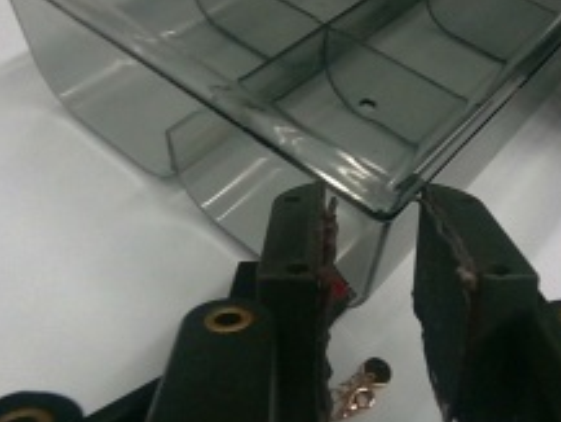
1. Is the distance from the camera to the surface at x=495, y=363 smaller than the distance from the camera to the surface at x=40, y=265? Yes or no?
yes
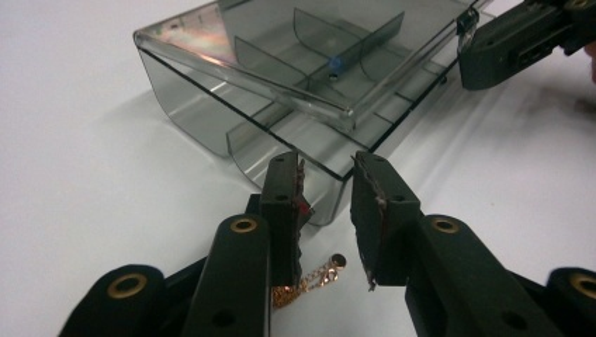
2. Is the distance from the camera to the surface at x=447, y=114 smaller than the distance from the camera to the surface at x=186, y=108? Yes or no?
no
